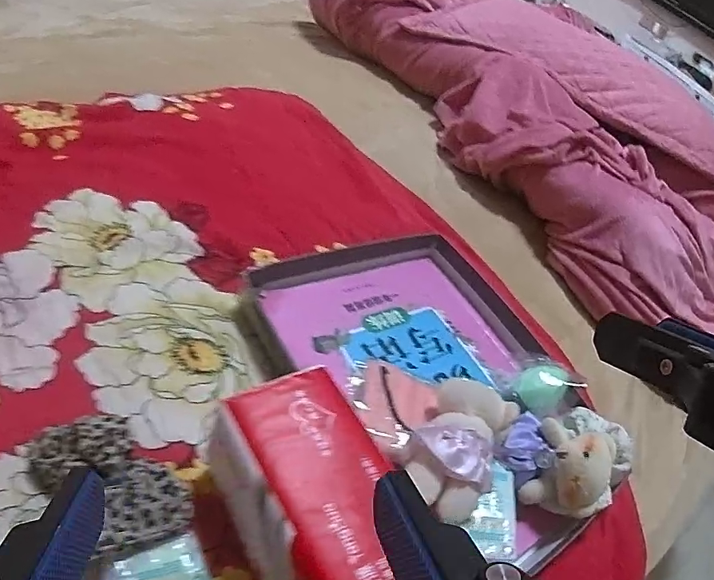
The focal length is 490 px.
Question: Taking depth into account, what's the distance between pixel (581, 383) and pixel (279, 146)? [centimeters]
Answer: 45.1 centimeters.

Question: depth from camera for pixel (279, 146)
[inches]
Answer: 23.9 inches.

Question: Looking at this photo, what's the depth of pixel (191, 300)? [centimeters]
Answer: 39.5 centimeters.

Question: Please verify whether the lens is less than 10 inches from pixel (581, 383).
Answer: No.

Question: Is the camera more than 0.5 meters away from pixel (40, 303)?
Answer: No.

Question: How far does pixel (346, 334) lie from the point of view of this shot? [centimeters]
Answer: 41.1 centimeters.

